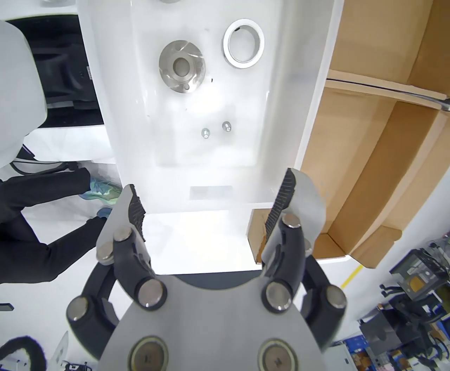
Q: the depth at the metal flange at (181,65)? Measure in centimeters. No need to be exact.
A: about 19 cm
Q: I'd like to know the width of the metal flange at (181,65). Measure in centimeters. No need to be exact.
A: about 5 cm
